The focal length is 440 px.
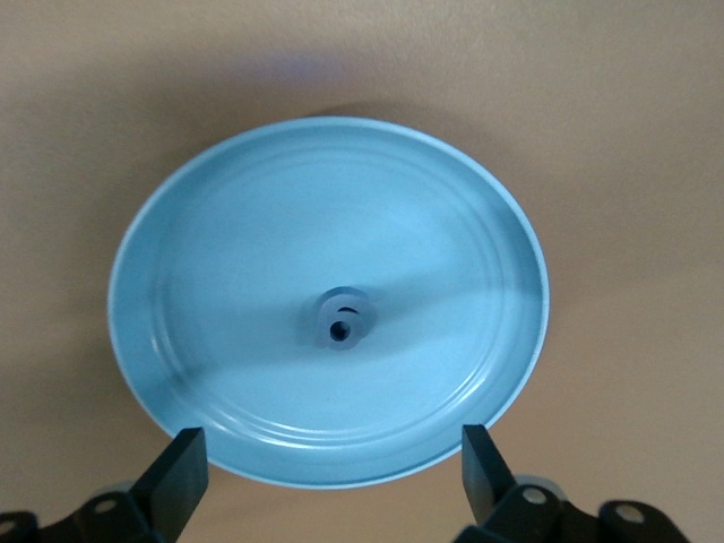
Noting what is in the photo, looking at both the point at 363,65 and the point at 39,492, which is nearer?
the point at 363,65

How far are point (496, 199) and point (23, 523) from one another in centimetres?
17.6

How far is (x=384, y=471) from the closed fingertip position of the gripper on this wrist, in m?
0.10

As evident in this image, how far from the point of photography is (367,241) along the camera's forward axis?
20.0 centimetres

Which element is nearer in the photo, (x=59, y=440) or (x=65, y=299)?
(x=65, y=299)

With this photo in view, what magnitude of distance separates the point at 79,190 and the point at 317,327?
0.12m

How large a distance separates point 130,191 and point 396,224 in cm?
11.7

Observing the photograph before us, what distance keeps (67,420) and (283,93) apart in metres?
0.21

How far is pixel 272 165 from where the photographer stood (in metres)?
0.17

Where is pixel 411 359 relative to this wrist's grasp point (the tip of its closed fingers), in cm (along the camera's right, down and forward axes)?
(3.5, -1.4, 6.7)

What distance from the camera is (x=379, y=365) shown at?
0.23 m

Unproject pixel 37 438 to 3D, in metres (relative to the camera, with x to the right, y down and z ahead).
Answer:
(-0.183, 0.093, 0.244)

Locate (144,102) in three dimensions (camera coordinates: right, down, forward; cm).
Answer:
(-8.8, -6.8, 17.3)

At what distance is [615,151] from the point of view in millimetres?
198

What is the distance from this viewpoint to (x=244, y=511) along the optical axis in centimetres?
28.6

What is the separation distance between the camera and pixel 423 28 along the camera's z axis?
0.556 feet

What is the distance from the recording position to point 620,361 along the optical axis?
253 mm

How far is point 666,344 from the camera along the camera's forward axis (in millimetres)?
251

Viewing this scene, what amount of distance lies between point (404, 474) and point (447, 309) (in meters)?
0.10

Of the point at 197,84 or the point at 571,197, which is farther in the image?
the point at 571,197

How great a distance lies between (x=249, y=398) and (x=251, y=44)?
16.9cm

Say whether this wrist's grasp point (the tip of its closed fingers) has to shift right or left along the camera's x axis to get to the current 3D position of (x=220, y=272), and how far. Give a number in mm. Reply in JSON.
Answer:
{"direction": "left", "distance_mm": 55}

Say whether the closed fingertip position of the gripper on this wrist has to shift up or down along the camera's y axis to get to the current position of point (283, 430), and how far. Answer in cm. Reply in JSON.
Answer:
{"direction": "down", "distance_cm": 2.7}

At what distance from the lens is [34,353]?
220 mm

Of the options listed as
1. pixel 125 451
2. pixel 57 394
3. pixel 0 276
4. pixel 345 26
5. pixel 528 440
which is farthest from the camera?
pixel 528 440

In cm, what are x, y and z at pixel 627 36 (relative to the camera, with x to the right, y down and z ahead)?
(10.7, -9.7, 17.7)

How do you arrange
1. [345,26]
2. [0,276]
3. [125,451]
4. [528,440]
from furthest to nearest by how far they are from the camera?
[528,440] > [125,451] > [0,276] > [345,26]
